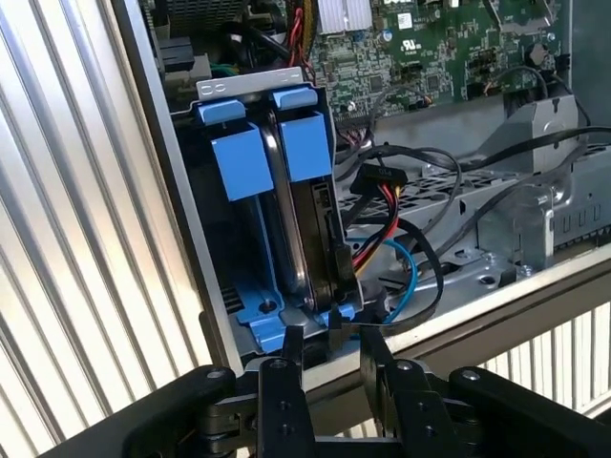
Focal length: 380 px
Distance of the disk near (x=304, y=215) relative to point (x=197, y=434)? around 10.5 centimetres
Work out how far the disk near (x=304, y=215) is from the camera's viewpoint. around 17.9 centimetres
What is the depth value of point (x=273, y=303)? around 20.9 centimetres
